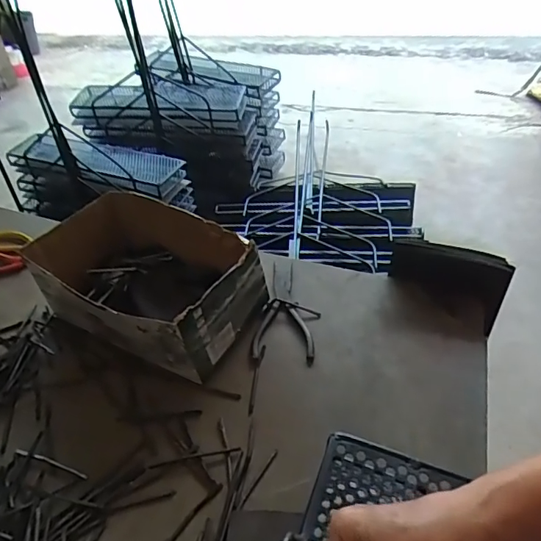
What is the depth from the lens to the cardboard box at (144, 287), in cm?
66.0
